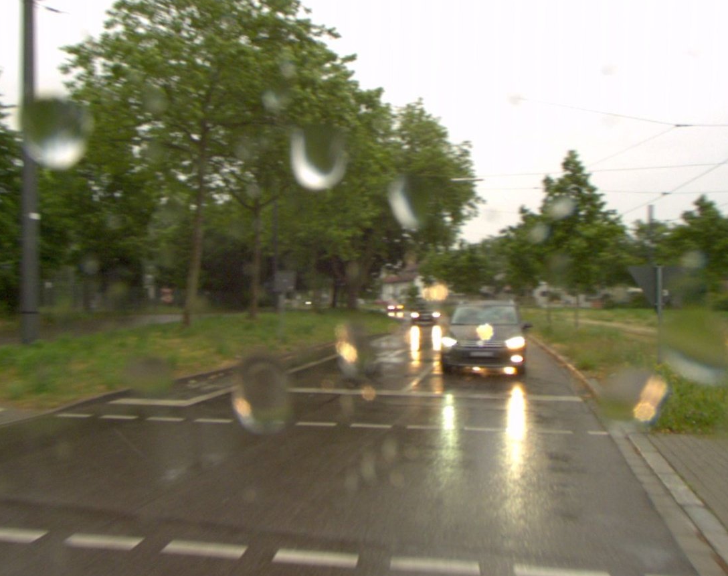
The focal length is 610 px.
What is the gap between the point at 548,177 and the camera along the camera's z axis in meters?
30.9

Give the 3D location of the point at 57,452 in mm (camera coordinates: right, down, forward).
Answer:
(-3600, 1915, 6585)

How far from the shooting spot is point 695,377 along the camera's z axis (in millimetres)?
10265

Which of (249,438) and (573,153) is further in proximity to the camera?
(573,153)

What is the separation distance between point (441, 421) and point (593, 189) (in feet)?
53.9

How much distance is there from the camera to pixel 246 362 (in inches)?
629

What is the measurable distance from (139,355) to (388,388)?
236 inches

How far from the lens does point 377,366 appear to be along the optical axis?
16636 millimetres

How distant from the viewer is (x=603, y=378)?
40.5ft

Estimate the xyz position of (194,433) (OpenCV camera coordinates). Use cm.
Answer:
(-226, 190, 764)

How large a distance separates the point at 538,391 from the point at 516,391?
0.42 metres

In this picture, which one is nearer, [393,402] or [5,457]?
[5,457]

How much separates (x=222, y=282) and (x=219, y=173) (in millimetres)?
18269

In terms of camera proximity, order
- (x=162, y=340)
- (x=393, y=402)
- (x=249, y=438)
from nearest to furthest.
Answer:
(x=249, y=438) → (x=393, y=402) → (x=162, y=340)

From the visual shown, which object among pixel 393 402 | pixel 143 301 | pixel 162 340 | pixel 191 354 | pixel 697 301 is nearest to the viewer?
pixel 393 402

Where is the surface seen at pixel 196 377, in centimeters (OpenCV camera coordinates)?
(-374, 196, 1287)

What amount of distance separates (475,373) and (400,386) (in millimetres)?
2047

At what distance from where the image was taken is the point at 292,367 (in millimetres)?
19197

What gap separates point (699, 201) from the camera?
37.2 meters

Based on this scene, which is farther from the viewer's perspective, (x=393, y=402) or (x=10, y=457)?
(x=393, y=402)

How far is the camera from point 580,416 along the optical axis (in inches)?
371

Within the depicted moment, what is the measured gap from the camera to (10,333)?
1911 centimetres

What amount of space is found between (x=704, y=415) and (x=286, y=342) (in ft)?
46.4
